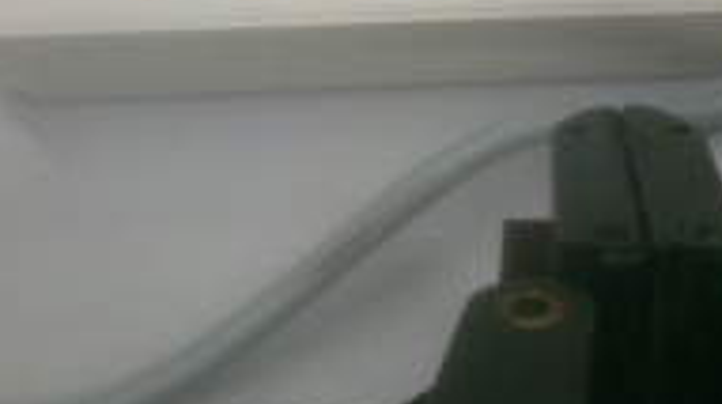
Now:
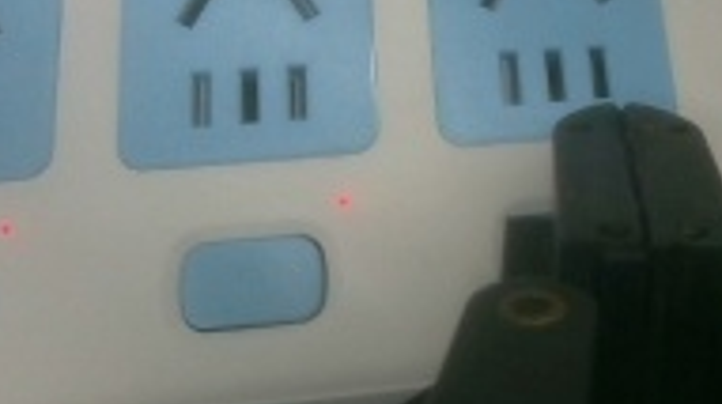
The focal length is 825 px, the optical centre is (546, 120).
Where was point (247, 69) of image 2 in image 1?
out of view
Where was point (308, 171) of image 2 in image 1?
out of view
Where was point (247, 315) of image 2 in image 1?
out of view
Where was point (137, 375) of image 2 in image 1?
out of view
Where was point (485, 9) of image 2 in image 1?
out of view
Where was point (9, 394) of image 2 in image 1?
[270, 4]
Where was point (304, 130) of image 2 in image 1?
out of view
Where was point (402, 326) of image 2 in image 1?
out of view
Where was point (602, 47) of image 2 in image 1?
out of view
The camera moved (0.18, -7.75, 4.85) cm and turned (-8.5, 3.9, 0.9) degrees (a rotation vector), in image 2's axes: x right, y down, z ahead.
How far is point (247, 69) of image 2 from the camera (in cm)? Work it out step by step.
Same point in image 1: out of view, so can't triangulate
Depth by eye ≈ 11.3 cm
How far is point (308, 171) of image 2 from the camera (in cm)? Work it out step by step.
Same point in image 1: out of view, so can't triangulate
Depth by eye ≈ 11.0 cm
